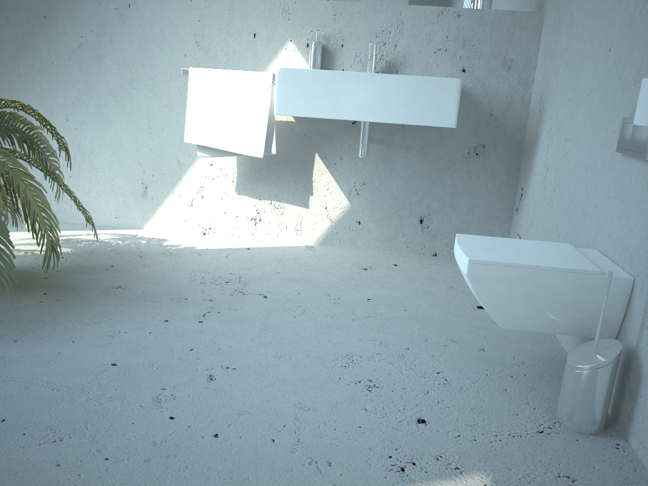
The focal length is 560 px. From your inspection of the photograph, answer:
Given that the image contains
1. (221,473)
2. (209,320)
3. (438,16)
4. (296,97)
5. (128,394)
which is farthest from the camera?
(438,16)

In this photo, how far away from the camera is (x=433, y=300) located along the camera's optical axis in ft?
7.62

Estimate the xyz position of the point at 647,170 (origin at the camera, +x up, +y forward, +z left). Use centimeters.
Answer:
(19, 146, -84)

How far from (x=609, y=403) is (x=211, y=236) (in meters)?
2.15

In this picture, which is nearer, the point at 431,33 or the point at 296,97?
the point at 296,97

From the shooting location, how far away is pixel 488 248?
64.2 inches

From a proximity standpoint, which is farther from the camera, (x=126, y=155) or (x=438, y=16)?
(x=126, y=155)

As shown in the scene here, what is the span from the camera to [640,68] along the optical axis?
61.5 inches

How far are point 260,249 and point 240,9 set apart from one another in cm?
119

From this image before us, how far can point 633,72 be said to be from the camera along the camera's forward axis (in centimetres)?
160

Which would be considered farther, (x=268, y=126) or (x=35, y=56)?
(x=35, y=56)

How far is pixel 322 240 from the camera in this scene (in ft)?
9.91

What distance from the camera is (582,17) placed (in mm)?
2084

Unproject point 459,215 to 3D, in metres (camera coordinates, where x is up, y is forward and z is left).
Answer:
(0.14, 2.90, -0.70)

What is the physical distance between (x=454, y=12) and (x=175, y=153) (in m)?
1.57

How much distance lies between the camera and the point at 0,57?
2959 mm

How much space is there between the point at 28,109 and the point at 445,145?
6.15 feet

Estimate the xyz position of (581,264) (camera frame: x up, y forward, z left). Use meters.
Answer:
(-0.06, 1.53, -0.70)

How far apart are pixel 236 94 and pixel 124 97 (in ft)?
2.26

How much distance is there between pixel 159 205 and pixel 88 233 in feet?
1.29

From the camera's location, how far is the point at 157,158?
9.86 ft

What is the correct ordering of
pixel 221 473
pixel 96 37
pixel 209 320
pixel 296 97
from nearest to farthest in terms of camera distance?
pixel 221 473, pixel 209 320, pixel 296 97, pixel 96 37

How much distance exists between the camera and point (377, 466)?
1.27m
